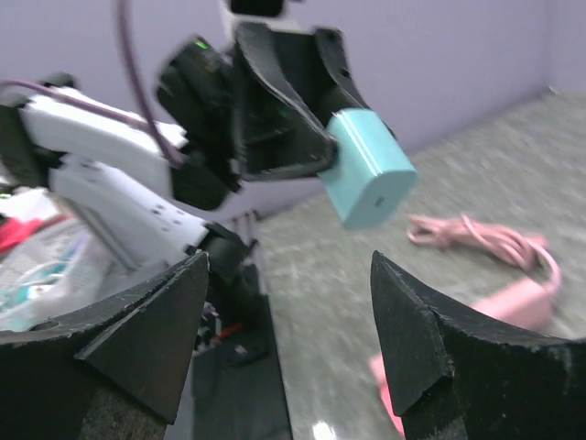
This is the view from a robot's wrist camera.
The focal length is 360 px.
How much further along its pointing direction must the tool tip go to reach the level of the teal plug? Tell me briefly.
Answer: 2.9 centimeters ahead.
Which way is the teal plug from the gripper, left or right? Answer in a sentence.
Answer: I'd say right.
